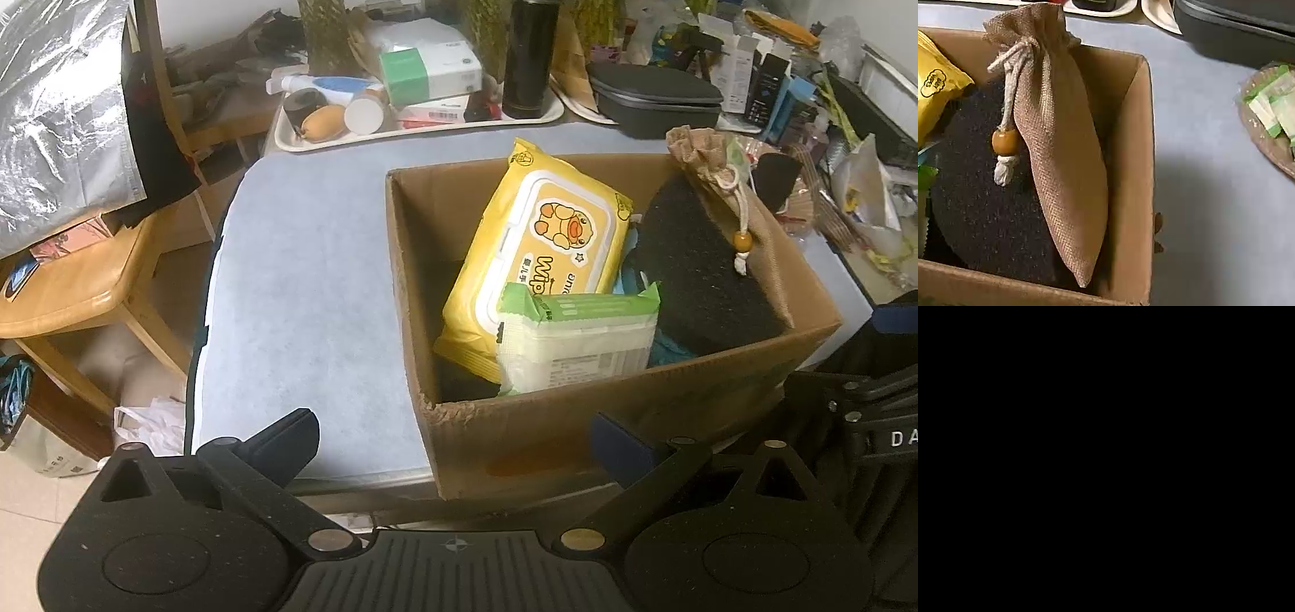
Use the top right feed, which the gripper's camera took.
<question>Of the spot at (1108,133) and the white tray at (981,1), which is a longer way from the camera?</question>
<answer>The white tray at (981,1) is deeper.</answer>
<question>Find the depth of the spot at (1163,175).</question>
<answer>About 42.5 centimeters from the camera.</answer>
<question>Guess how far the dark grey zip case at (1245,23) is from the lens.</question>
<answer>Somewhere near 51.1 centimeters.</answer>
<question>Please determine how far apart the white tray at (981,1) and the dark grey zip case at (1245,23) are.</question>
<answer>Looks like 34.9 centimeters.</answer>
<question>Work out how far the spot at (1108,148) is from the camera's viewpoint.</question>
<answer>About 29.3 centimeters.</answer>
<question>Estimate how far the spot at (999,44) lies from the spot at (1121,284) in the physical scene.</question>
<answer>Just about 12.4 centimeters.</answer>
